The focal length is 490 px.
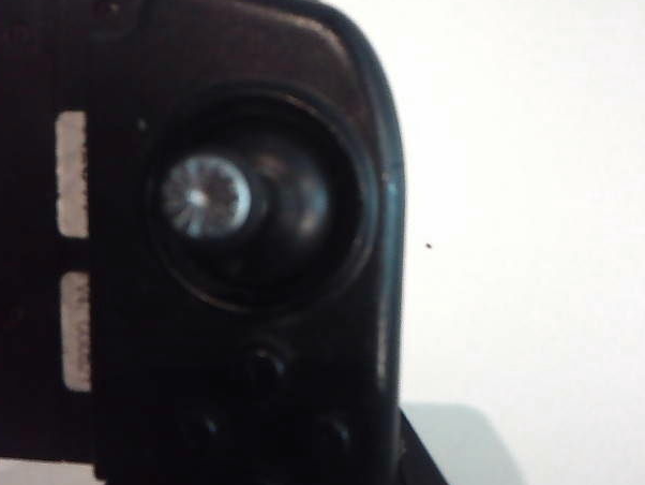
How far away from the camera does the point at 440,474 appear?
8.1 cm

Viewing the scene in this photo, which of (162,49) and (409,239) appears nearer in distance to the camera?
(162,49)

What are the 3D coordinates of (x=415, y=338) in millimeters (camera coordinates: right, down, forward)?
(21, 21, 107)

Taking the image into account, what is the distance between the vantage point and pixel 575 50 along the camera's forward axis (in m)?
0.091

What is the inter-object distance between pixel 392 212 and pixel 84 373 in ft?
0.195

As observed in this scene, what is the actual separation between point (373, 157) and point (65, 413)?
70 millimetres

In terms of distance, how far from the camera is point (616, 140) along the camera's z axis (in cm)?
9.3

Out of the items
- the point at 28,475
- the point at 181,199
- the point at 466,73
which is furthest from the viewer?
the point at 28,475

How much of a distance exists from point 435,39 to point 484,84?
0.042 feet

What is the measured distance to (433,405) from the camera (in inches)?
4.35

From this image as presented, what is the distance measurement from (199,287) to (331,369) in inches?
0.91

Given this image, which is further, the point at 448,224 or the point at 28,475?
the point at 28,475

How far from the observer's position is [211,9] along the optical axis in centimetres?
7.0

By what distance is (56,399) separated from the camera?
0.289 ft

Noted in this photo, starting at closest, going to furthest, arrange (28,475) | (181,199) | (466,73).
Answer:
1. (181,199)
2. (466,73)
3. (28,475)

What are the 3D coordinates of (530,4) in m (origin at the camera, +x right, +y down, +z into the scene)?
(0.039, -0.044, 0.090)

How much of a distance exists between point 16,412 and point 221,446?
0.043 meters

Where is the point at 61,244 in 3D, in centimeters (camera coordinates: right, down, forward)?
(-4.5, 0.0, 8.5)

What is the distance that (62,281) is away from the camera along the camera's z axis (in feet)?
0.281

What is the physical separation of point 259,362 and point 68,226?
0.040m

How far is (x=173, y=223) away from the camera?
0.071 m

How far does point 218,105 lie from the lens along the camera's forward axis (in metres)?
0.070

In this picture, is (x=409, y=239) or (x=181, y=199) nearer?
(x=181, y=199)
